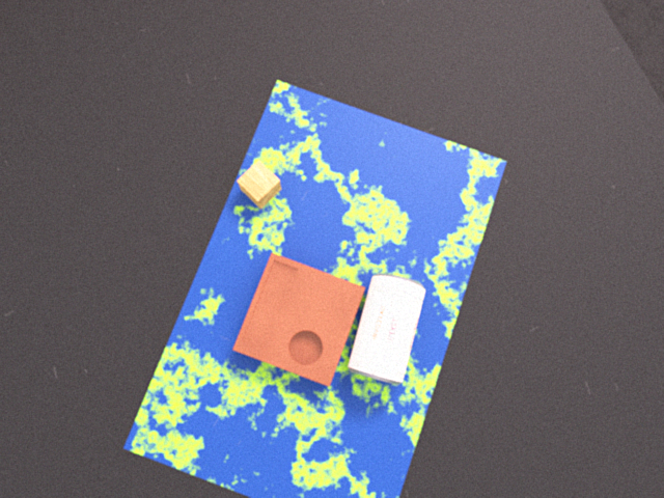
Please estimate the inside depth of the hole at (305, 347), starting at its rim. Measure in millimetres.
About 13 mm
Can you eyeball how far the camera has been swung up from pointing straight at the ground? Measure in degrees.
About 11 degrees
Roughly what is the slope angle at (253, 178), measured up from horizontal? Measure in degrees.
About 0 degrees
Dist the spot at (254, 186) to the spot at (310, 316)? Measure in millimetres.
About 177 mm
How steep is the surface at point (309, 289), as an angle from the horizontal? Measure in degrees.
About 0 degrees
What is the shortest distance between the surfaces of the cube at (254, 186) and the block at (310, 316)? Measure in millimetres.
About 66 mm
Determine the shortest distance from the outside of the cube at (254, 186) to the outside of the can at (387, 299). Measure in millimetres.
About 166 mm
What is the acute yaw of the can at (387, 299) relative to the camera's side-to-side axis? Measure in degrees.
About 74 degrees
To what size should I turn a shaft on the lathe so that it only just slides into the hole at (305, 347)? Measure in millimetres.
About 41 mm
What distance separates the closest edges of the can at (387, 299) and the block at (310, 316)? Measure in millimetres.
About 5 mm
